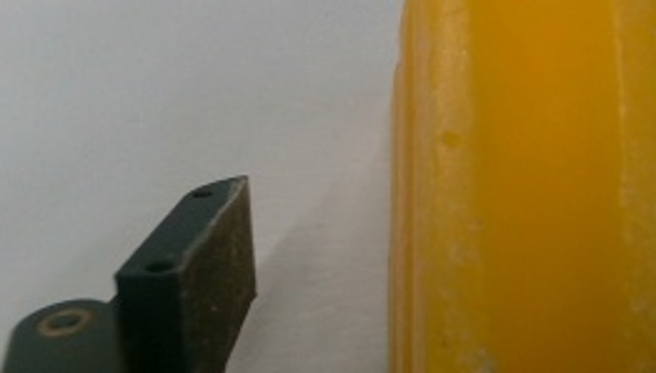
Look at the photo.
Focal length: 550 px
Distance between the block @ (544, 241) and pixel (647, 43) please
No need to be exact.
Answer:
1 inch.
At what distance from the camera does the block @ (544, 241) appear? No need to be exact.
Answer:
2 inches.
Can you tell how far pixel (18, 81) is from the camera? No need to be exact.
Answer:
6 inches.
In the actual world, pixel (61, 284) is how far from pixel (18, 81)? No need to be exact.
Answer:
2 inches.
